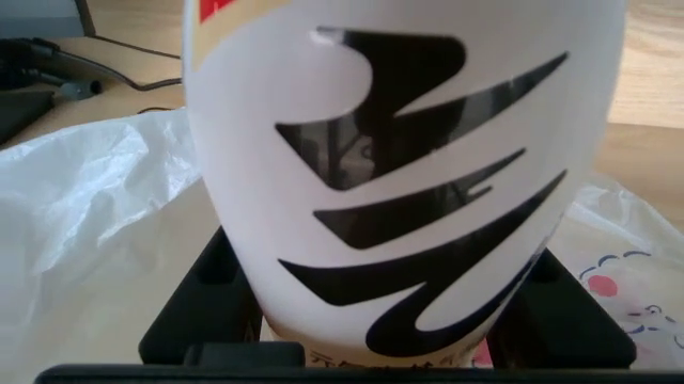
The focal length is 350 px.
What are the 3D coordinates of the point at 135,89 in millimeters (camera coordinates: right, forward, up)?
(-250, 421, 127)

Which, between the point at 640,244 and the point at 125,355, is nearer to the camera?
the point at 640,244

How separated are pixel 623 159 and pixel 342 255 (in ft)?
1.358

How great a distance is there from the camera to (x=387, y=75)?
0.046 metres

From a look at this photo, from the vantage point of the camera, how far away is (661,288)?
150 mm

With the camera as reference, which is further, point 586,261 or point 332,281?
point 586,261

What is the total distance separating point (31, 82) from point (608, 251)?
647mm

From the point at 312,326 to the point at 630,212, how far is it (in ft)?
0.524

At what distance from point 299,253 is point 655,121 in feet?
1.356

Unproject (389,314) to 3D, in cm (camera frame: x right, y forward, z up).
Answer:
(0.9, 6.8, -2.4)

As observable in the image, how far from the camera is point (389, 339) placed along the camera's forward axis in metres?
0.073

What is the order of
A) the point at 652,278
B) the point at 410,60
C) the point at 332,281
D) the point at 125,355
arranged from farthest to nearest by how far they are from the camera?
the point at 125,355, the point at 652,278, the point at 332,281, the point at 410,60

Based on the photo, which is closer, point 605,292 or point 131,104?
point 605,292

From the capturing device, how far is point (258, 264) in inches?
2.81

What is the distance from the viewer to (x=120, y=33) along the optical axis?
380mm

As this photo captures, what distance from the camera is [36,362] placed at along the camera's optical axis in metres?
0.207

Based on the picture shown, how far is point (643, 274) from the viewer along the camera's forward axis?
0.504ft

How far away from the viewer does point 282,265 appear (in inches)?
2.66

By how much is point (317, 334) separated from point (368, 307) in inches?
0.64

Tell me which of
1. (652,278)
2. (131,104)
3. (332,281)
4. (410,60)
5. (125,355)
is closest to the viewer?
(410,60)

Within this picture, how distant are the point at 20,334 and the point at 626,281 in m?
0.341

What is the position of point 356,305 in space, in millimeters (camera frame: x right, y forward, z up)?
(3, 68, -22)

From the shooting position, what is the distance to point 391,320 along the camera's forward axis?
2.70 inches
